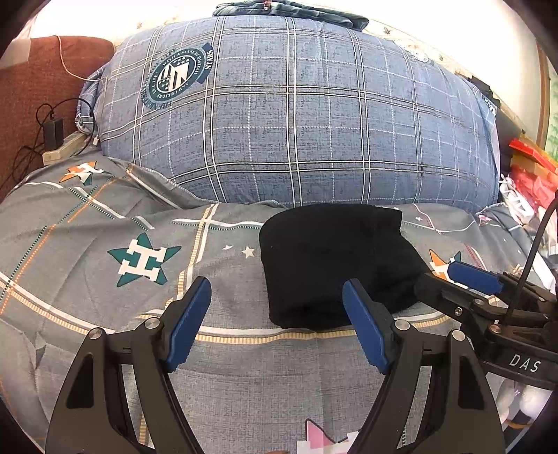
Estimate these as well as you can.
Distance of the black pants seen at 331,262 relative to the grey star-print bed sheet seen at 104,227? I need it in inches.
The distance is about 12.4 in.
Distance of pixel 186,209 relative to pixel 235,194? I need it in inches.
The distance is about 4.1 in.
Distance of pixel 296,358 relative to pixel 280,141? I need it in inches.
The distance is about 13.9 in.
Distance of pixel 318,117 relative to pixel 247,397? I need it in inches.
The distance is about 17.6 in.
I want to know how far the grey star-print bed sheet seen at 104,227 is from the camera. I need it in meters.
About 0.246 m.
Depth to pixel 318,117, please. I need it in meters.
It's roughly 0.377 m from the lens.
